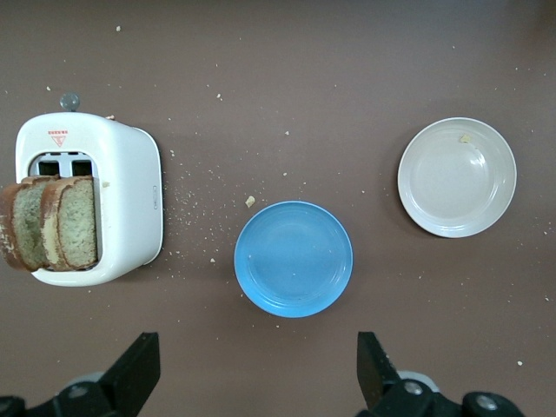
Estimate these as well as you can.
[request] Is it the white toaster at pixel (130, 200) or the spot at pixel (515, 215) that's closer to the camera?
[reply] the white toaster at pixel (130, 200)
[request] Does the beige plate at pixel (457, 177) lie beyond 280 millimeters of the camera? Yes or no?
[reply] yes
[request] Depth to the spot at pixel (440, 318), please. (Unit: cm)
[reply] about 59.3 centimeters
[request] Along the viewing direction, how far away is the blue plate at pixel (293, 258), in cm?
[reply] about 58.2 centimeters
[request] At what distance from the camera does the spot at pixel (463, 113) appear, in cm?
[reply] about 56.8 centimeters
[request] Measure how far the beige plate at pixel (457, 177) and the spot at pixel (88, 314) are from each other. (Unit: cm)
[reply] about 68.9 centimeters
